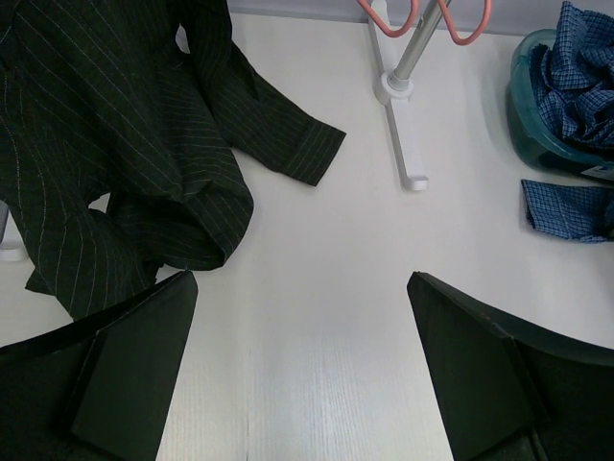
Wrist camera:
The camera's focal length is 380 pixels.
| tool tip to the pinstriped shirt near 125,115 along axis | 6 inches. |
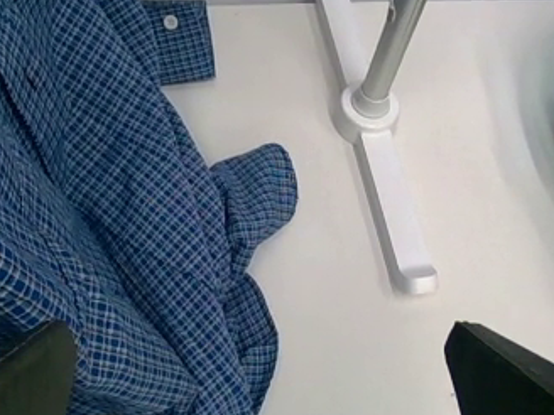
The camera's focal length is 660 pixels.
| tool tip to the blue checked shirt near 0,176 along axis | 4 inches. |
